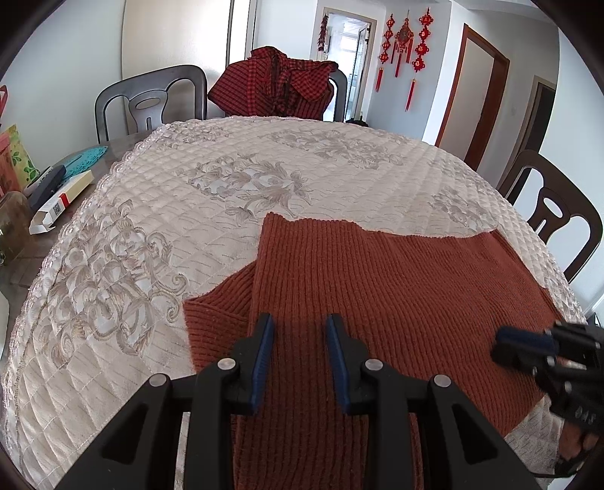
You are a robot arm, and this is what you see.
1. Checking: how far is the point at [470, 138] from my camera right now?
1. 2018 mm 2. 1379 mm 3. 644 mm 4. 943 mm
1
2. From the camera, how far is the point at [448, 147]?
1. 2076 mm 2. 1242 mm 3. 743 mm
1
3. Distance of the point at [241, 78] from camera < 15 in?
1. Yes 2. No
2
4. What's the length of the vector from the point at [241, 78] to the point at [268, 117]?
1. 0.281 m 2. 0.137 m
1
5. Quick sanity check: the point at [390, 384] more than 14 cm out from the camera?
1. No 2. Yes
1
